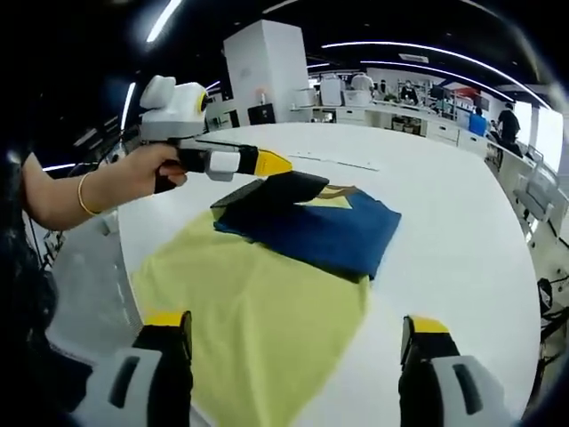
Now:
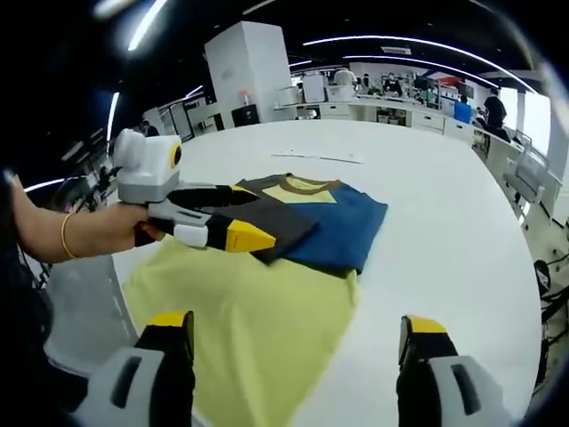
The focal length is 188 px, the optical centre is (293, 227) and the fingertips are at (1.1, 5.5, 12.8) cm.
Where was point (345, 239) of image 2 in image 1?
[359, 245]
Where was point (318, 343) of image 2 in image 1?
[328, 345]
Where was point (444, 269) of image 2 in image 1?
[452, 279]
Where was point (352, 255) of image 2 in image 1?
[365, 261]
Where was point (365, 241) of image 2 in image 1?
[378, 248]
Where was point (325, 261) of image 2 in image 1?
[339, 265]
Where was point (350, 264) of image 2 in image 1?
[363, 270]
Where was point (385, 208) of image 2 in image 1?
[398, 217]
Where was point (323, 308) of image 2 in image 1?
[334, 311]
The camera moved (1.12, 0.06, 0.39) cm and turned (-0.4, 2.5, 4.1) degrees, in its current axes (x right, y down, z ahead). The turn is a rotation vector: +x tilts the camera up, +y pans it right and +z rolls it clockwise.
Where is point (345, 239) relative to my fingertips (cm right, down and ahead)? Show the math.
Same point in image 1: (359, 245)
Lens distortion: small
Corrected for the turn = (359, 245) rotated by (0.4, -2.5, -4.1) degrees = (351, 239)
Parallax in x = 351 − 345 = 6 px, too small to triangulate
Depth ≈ 24.6 cm
Right of the camera ≈ 7.0 cm
Down from the camera ≈ 1.7 cm
From the fingertips = (right, down, depth) − fingertips = (7.0, 1.7, 24.6) − (1.1, 5.5, 12.8) = (5.9, -3.8, 11.8) cm
Between the fingers? no
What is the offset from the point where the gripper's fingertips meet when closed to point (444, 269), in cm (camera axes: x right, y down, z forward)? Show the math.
Same point in image 1: (452, 279)
Lens distortion: too large to triangulate
Depth ≈ 18.2 cm
Right of the camera ≈ 19.8 cm
Down from the camera ≈ 5.4 cm
From the fingertips = (right, down, depth) − fingertips = (19.8, 5.4, 18.2) − (1.1, 5.5, 12.8) = (18.7, -0.1, 5.4) cm
Between the fingers? no
